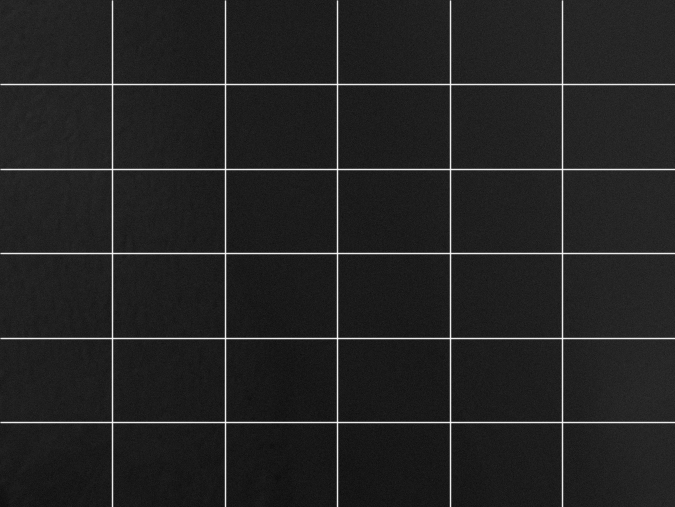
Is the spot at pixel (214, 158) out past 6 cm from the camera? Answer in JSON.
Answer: {"result": true}
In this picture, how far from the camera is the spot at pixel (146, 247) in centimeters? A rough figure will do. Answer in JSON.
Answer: {"result_cm": 12}
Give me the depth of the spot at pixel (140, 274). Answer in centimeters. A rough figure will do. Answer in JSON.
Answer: {"result_cm": 12}
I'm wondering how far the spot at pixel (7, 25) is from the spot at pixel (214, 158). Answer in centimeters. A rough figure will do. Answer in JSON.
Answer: {"result_cm": 3}
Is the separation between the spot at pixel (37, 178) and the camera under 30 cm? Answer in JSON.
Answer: {"result": true}
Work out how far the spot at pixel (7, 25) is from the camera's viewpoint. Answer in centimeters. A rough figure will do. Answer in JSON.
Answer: {"result_cm": 11}
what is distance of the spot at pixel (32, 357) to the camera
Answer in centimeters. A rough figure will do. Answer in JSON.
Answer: {"result_cm": 11}
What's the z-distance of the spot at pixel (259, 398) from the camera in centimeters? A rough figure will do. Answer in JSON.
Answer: {"result_cm": 12}
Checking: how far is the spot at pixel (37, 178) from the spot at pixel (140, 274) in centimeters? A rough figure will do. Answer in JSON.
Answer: {"result_cm": 2}
